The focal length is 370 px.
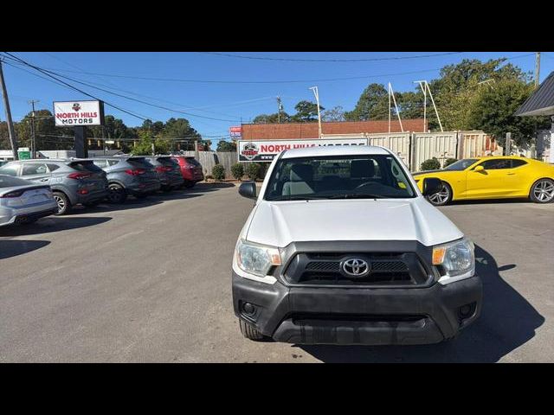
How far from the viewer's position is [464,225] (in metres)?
8.01

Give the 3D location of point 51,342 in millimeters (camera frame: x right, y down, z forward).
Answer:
(-2055, 1234, 3365)

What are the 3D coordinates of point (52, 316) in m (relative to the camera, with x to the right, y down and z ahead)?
(-2.40, 1.17, 3.94)

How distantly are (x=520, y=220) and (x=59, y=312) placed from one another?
917cm

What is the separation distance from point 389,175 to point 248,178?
19.1 meters

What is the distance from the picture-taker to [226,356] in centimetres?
304

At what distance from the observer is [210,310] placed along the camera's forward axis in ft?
13.0

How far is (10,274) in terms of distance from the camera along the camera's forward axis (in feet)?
18.0

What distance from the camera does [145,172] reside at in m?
13.8

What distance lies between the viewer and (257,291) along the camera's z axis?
2.62 meters

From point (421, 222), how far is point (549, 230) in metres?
6.23

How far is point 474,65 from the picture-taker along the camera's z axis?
5994 centimetres

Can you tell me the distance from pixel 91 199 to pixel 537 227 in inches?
451

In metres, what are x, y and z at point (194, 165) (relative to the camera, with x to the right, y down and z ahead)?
(-4.23, -2.15, 18.91)

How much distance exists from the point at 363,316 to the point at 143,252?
4921 mm

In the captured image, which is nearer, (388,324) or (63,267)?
(388,324)

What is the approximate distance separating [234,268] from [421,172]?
1052 centimetres

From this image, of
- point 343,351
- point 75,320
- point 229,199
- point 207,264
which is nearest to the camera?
point 343,351

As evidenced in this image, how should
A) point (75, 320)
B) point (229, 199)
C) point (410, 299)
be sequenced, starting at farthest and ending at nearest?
point (229, 199)
point (75, 320)
point (410, 299)

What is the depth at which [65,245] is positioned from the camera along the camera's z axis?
7.19 m

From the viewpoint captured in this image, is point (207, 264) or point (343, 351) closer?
point (343, 351)

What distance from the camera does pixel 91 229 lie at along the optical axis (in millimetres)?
8648

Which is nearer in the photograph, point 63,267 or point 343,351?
point 343,351
